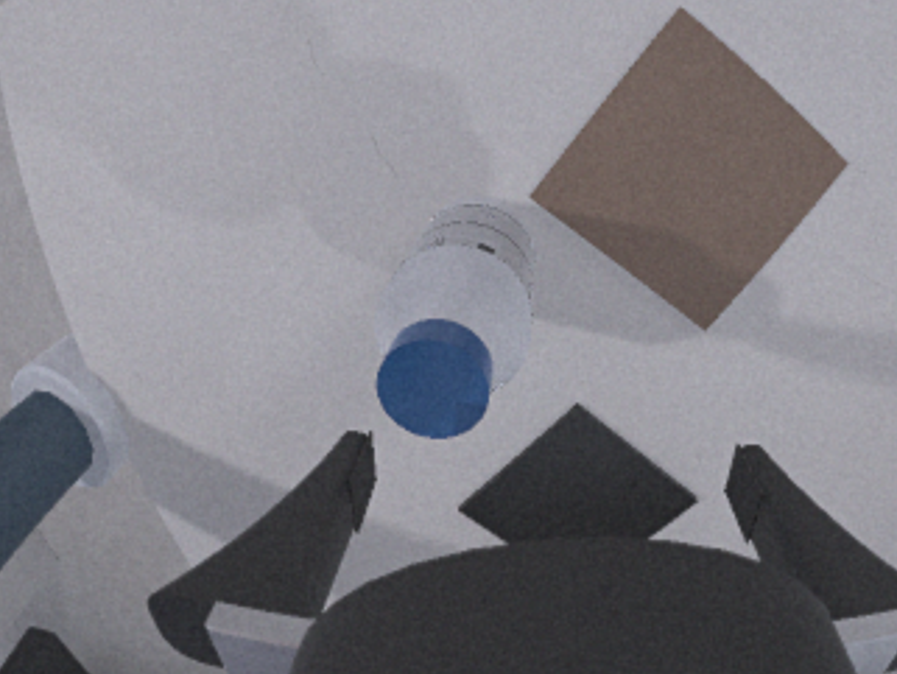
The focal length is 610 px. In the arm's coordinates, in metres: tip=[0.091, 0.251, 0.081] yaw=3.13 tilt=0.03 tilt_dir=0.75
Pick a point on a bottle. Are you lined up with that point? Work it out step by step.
Bottle: at (456, 317)
Spot straight below the gripper: (550, 269)
Error right in the picture ≈ -0.028 m
Error up in the picture ≈ 0.021 m (as if seen from straight overhead; perspective puts the point's pixel below the landing spot)
Picture right, in the arm's axes = (cos(yaw), sin(yaw)) = (cos(3.13), sin(3.13)) = (-1.000, 0.012)
Picture up, in the arm's axes = (-sin(yaw), cos(yaw)) = (-0.012, -1.000)
Move = error right × picture right + error up × picture up = -0.028 × (-1.000, 0.012) + 0.021 × (-0.012, -1.000) = (0.028, -0.021) m
New position = tip + move = (0.091, 0.251) + (0.028, -0.021) = (0.119, 0.230) m
Distance to move = √(0.028² + (-0.021)²) = 0.035 m
Lined up (within 0.02 m)? 0.035 ≥ 0.02, so no
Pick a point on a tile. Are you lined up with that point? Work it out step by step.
Tile: at (691, 171)
Spot straight below the gripper: (550, 269)
Error right in the picture ≈ 0.057 m
Error up in the picture ≈ 0.048 m
Picture right, in the arm's axes = (cos(yaw), sin(yaw)) = (cos(3.13), sin(3.13)) = (-1.000, 0.012)
Picture up, in the arm's axes = (-sin(yaw), cos(yaw)) = (-0.012, -1.000)
Move = error right × picture right + error up × picture up = 0.057 × (-1.000, 0.012) + 0.048 × (-0.012, -1.000) = (-0.058, -0.047) m
New position = tip + move = (0.091, 0.251) + (-0.058, -0.047) = (0.033, 0.204) m
Distance to move = √((-0.058)² + (-0.047)²) = 0.075 m
Lined up (within 0.02 m)? 0.075 ≥ 0.02, so no
